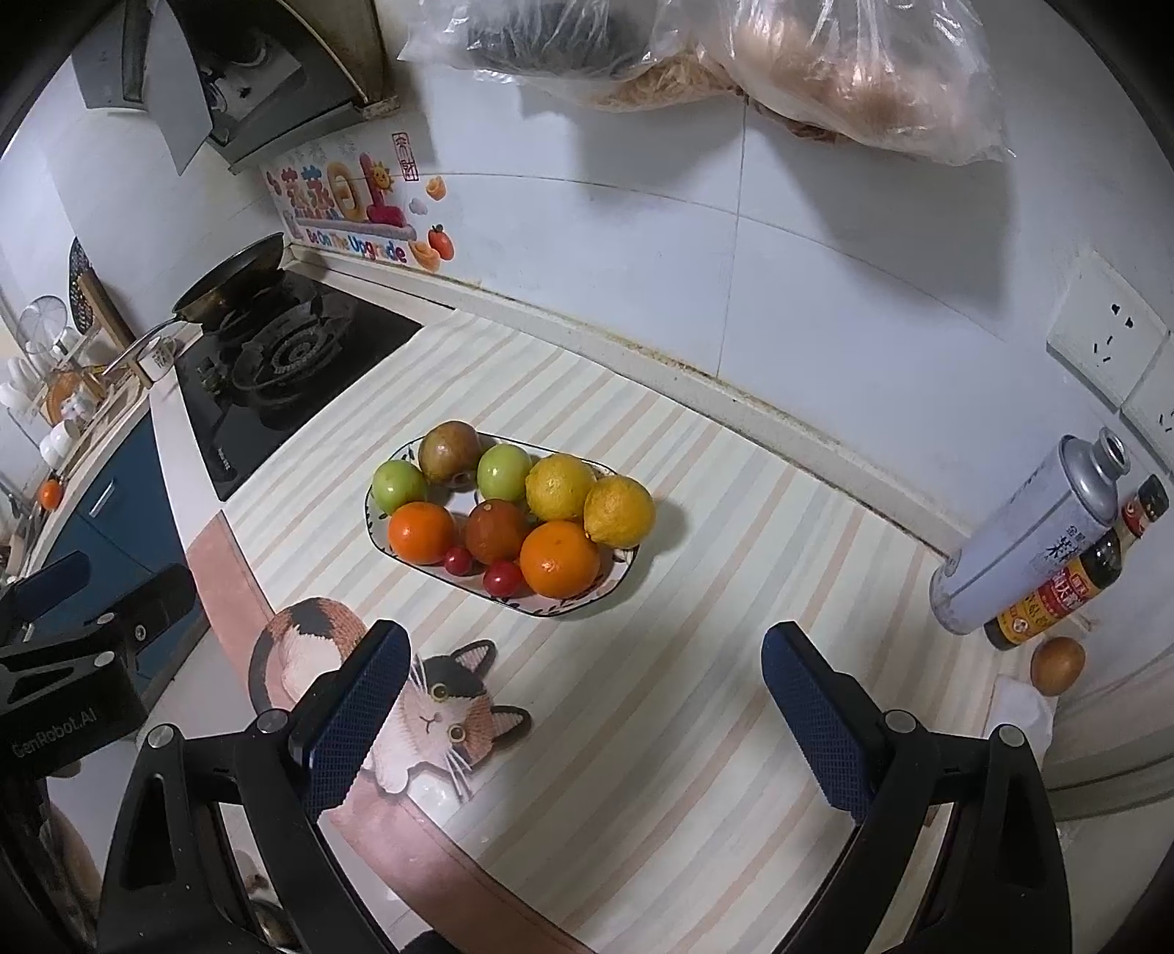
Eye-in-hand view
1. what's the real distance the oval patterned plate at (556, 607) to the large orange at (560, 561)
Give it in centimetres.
roughly 4.2 centimetres
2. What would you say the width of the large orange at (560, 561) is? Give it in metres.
Maybe 0.060 metres.
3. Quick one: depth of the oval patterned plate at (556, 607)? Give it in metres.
Roughly 0.358 metres.
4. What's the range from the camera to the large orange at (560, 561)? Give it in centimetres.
About 34.6 centimetres.
